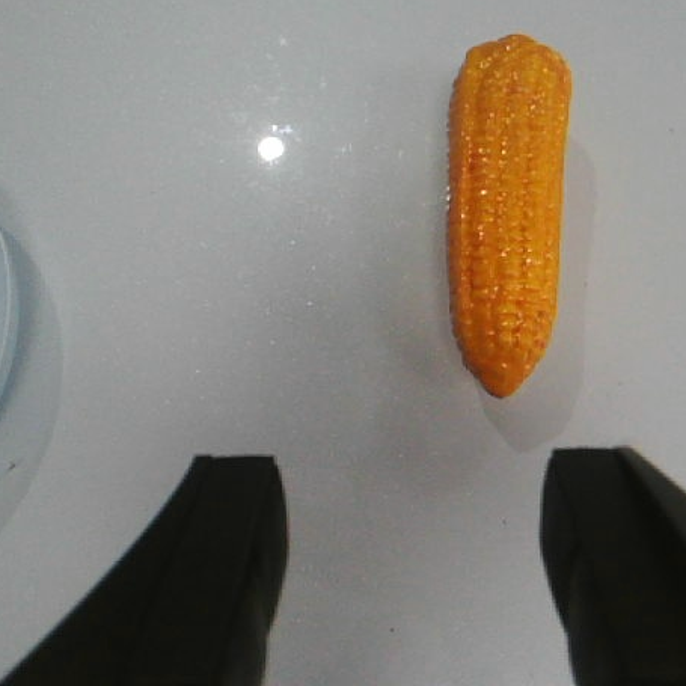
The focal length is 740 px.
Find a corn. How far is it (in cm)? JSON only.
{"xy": [513, 86], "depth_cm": 26.4}
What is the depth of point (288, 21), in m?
0.338
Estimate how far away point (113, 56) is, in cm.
34.0
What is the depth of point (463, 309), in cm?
25.3
